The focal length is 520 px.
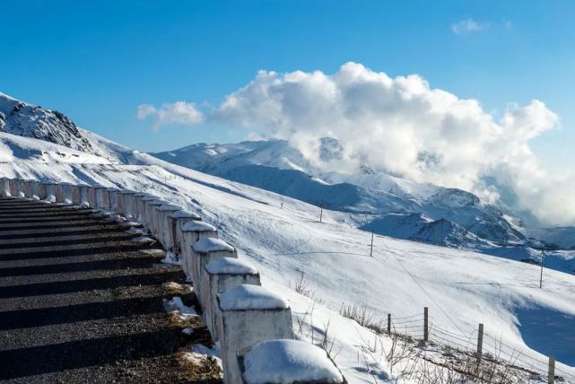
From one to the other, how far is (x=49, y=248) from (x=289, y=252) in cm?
3739

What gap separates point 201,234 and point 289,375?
4.42 meters

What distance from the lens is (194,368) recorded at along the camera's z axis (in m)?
4.33

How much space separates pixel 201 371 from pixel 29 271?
4.61 metres

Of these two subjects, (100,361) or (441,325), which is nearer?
(100,361)

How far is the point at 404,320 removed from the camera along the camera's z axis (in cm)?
3266

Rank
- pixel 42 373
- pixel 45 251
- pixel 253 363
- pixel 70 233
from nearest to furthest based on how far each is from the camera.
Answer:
1. pixel 253 363
2. pixel 42 373
3. pixel 45 251
4. pixel 70 233

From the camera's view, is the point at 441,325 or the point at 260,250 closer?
the point at 441,325

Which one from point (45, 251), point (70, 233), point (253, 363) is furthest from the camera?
point (70, 233)

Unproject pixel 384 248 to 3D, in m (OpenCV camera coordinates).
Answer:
(10.47, 6.06, 56.66)

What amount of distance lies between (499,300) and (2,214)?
131 feet

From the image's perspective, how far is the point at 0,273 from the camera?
7.55 m

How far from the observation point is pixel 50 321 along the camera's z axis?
212 inches

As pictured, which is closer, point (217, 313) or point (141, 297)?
point (217, 313)

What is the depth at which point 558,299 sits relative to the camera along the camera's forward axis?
46.2 meters

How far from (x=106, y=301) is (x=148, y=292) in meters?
0.56

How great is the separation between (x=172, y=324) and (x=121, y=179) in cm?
6809

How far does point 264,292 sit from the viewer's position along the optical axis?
401cm

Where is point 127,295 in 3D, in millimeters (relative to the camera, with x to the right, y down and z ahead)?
(-1929, 1252, 6332)

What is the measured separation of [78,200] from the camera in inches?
650

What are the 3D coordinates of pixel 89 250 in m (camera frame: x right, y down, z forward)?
(-3.44, 1.02, 9.09)

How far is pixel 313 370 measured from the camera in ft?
8.89

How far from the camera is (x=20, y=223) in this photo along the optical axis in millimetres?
12773
